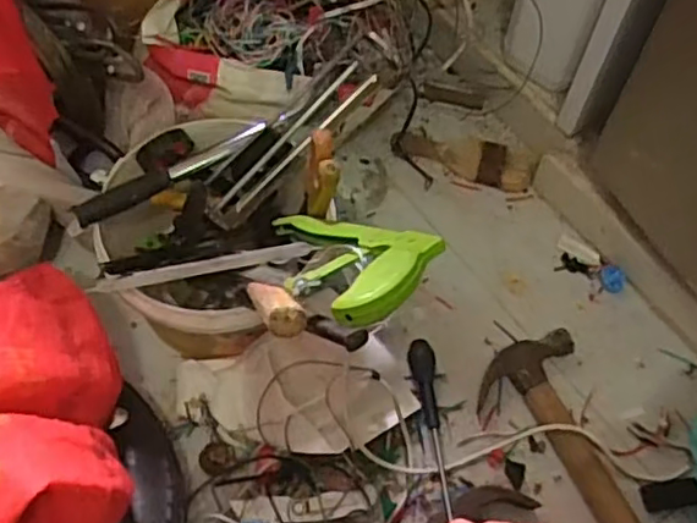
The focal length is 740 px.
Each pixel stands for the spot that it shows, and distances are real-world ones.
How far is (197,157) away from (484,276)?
359 mm

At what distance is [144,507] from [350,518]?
0.655 ft

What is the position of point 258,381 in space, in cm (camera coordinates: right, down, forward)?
(-9.1, 12.2, 74.9)

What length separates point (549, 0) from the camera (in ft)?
2.699

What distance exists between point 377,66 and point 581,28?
0.243 meters

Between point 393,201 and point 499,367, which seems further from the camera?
point 393,201

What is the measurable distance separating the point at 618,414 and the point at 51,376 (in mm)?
565

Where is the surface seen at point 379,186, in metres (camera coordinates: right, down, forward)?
(0.039, -0.093, 0.915)

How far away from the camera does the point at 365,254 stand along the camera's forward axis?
593 mm

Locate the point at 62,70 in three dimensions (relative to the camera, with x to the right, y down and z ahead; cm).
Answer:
(-30.2, -20.2, 78.3)

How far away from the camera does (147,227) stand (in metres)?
0.839

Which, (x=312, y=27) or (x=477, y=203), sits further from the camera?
(x=477, y=203)

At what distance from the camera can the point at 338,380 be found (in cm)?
72.9

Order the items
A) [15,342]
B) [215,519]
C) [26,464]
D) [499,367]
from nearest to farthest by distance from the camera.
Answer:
[26,464] → [15,342] → [215,519] → [499,367]

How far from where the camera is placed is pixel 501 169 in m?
0.928

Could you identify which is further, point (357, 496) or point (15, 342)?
point (357, 496)

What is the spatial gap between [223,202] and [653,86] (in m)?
0.428

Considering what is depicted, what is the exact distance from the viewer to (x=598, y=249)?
2.869 ft

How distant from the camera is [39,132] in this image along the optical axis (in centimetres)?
83.3

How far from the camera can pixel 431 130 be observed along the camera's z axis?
3.227ft

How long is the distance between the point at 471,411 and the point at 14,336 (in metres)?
0.459

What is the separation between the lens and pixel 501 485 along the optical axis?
755 millimetres

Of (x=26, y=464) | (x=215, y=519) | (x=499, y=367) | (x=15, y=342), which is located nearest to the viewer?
(x=26, y=464)
